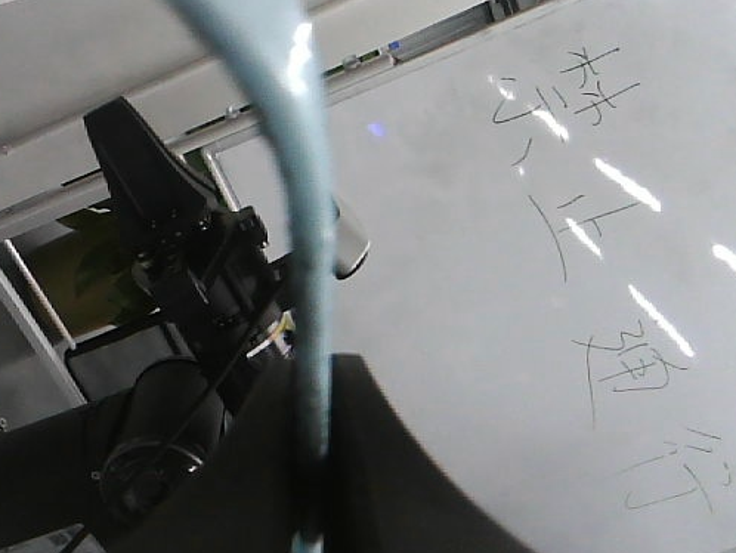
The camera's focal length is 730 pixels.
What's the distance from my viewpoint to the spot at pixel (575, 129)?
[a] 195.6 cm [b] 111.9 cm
[b]
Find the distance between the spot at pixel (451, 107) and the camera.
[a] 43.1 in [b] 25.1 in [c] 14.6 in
[a]
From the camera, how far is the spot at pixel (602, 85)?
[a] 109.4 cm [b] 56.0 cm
[a]
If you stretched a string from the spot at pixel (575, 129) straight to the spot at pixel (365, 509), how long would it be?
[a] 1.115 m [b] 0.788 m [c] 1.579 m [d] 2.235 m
[a]
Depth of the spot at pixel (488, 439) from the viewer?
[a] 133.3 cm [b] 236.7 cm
[a]
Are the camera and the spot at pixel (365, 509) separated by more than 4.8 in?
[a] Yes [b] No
[b]
